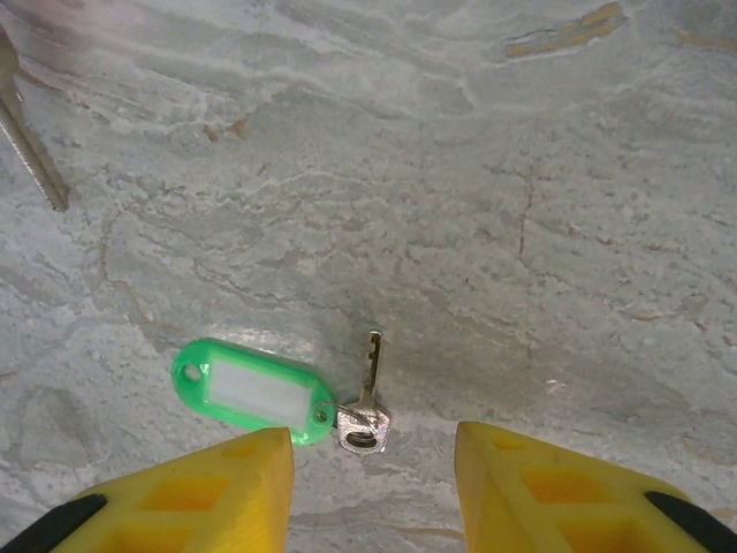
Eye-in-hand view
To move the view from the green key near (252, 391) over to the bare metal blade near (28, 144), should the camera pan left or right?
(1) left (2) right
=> (1) left
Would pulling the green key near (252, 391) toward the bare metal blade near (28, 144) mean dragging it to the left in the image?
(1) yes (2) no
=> (1) yes
